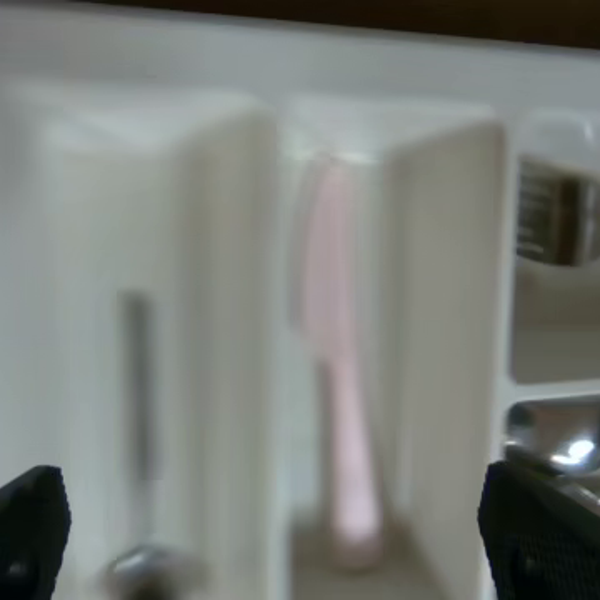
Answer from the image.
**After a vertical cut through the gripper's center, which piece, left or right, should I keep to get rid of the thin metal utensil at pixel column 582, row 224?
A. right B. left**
B

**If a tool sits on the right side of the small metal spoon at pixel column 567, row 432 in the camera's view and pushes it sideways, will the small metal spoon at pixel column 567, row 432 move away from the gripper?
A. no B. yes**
A

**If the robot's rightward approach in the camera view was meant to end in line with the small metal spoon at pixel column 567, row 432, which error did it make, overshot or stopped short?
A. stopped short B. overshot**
A

